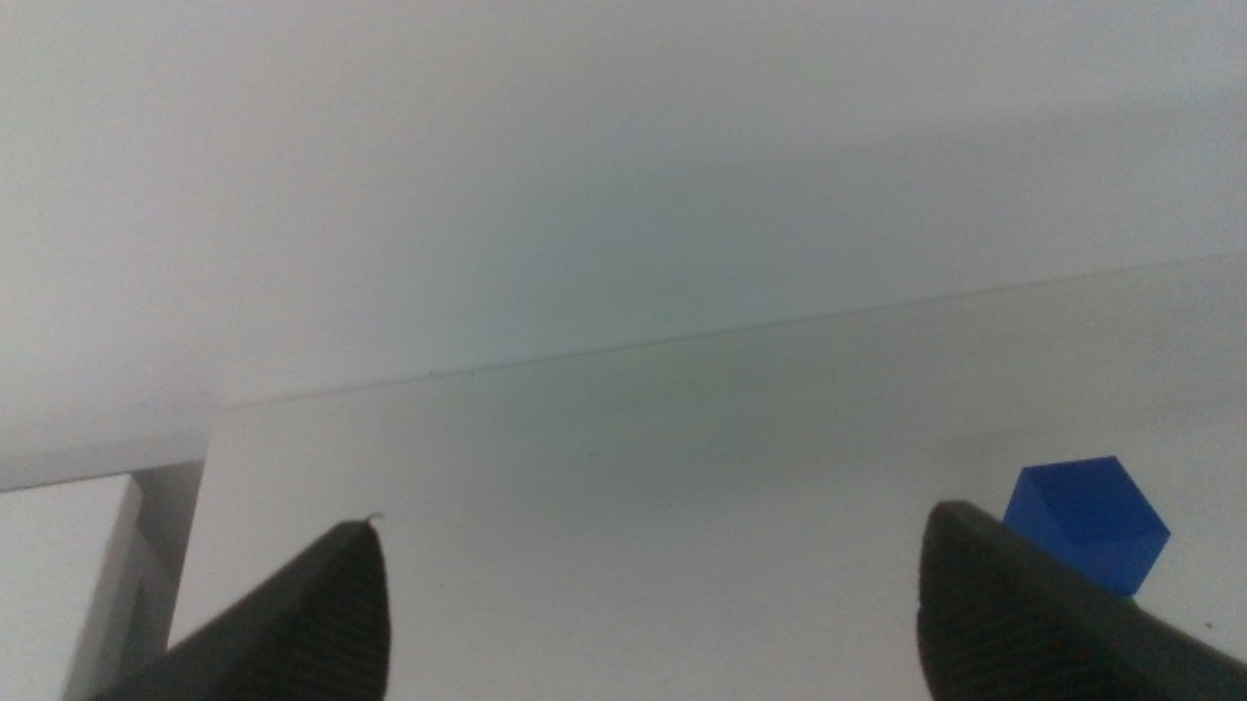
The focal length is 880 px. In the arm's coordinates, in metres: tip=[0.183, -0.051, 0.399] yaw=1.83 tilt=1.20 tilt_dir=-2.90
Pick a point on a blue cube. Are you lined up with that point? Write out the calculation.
Blue cube: at (1080, 513)
Spot straight below the gripper: below the picture
Gap right in the picture ≈ 0.219 m
Gap up in the picture ≈ 0.193 m
Picture right, in the arm's axes = (cos(yaw), sin(yaw)) = (cos(1.83), sin(1.83)) = (-0.256, 0.967)
Picture up, in the arm's axes = (-sin(yaw), cos(yaw)) = (-0.967, -0.256)
Move = gap right · picture right + gap up · picture up = 0.219 · (-0.256, 0.967) + 0.193 · (-0.967, -0.256) = (-0.243, 0.162) m
New position = tip + move = (0.183, -0.051) + (-0.243, 0.162) = (-0.060, 0.111) m
Length of the move = √((-0.243)² + 0.162²) = 0.292 m
Lined up (within 0.02 m)? 0.292 ≥ 0.02, so no
